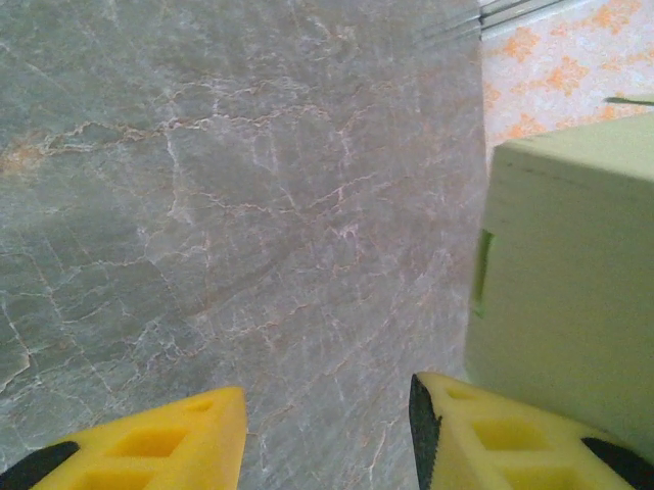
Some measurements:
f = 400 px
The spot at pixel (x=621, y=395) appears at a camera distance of 65 millimeters.
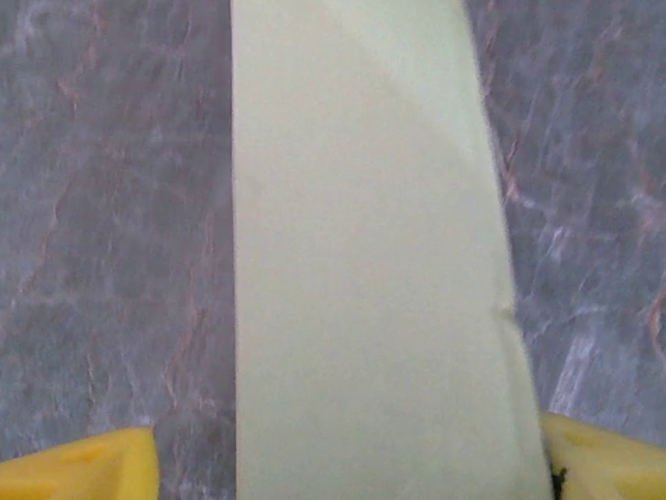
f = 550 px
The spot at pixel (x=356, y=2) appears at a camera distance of 93 millimeters.
